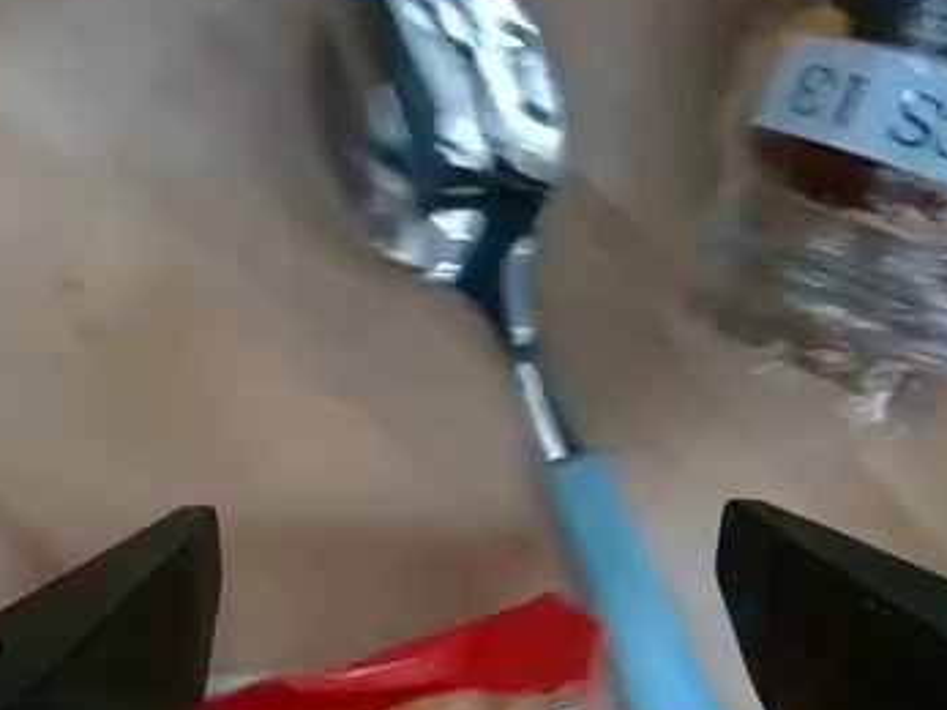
If the aim is to nudge the blue-handled spoon at pixel [492, 217] so it ends up nearer the spice jar at pixel [931, 118], should the gripper contact the blue-handled spoon at pixel [492, 217] on its left or right side from the camera's perspective?
left
A tight bounding box around the blue-handled spoon at pixel [492, 217] must grow to also include the spice jar at pixel [931, 118]. Which side edge has to be pushed outward, the right or left one?
right
